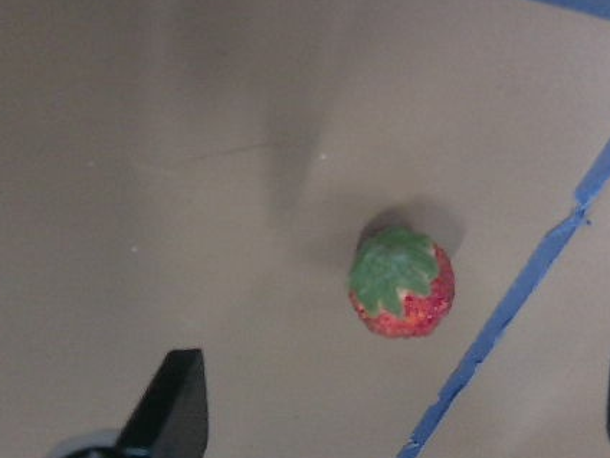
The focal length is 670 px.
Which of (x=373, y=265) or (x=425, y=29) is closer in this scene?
(x=425, y=29)

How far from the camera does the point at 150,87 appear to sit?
0.161 metres

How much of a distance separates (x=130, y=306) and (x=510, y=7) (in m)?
0.140

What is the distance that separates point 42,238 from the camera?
19.0cm

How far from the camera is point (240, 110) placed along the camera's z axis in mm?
168

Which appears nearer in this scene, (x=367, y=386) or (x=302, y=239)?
(x=302, y=239)

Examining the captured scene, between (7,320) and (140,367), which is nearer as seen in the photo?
(7,320)

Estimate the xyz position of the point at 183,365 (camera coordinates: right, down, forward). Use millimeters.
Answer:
(-24, 27, 137)

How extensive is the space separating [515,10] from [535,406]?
0.193 metres

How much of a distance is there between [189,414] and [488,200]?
0.112 metres

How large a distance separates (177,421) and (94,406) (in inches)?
5.35

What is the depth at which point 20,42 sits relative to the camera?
151mm

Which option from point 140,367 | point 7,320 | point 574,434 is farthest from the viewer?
point 574,434

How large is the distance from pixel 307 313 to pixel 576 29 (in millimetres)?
121

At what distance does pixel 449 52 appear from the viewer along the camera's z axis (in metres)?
0.163

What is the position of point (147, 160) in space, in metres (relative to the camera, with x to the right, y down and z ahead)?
(-0.040, -0.018, 0.176)

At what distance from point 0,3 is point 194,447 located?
0.329 feet

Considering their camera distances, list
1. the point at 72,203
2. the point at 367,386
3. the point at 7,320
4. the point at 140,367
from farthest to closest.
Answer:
the point at 367,386
the point at 140,367
the point at 7,320
the point at 72,203

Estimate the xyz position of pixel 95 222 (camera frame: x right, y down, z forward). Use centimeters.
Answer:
(-5.7, -0.2, 18.9)

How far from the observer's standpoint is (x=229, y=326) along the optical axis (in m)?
0.226

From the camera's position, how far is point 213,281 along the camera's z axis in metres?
0.211

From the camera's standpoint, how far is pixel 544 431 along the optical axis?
307mm

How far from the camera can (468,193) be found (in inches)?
7.77
